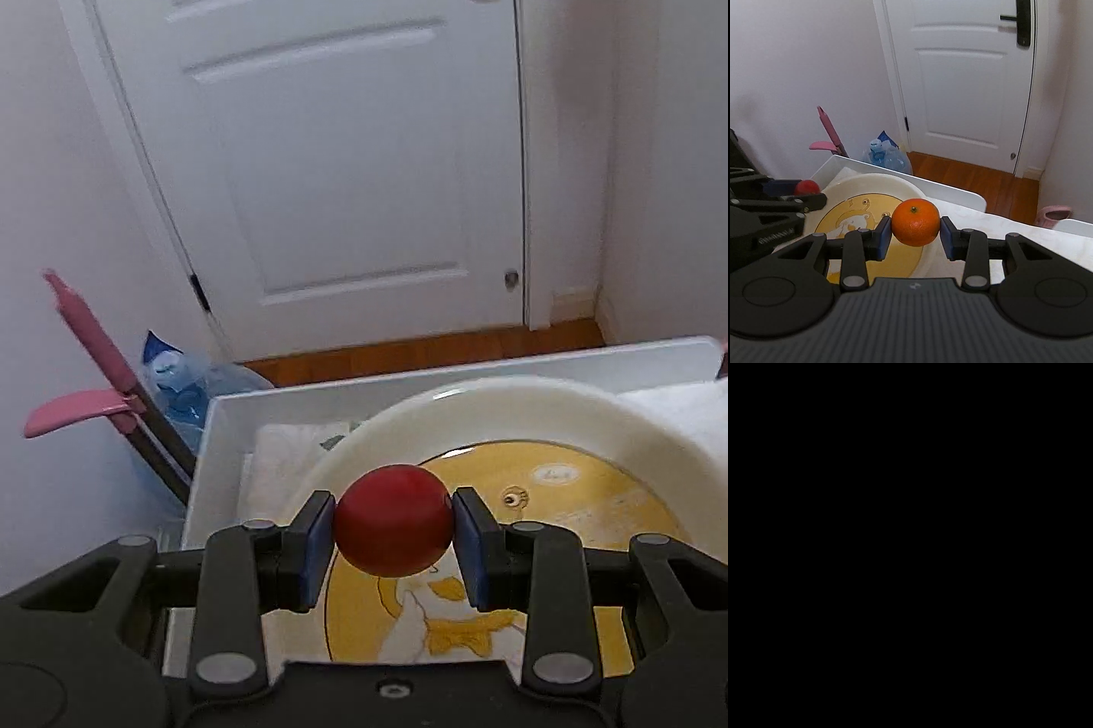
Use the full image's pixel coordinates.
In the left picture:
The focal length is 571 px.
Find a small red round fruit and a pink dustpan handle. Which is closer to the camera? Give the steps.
Small red round fruit: at (393, 519), depth: about 13.4 cm
Pink dustpan handle: at (98, 342), depth: about 36.4 cm
Comparison: 13.4 < 36.4
Closer: small red round fruit
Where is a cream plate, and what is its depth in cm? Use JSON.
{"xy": [557, 399], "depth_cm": 26.3}
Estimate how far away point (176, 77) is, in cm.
91.2
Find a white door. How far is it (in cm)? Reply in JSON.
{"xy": [327, 74], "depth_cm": 94.0}
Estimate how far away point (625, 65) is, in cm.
87.8
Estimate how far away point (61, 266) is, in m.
0.81
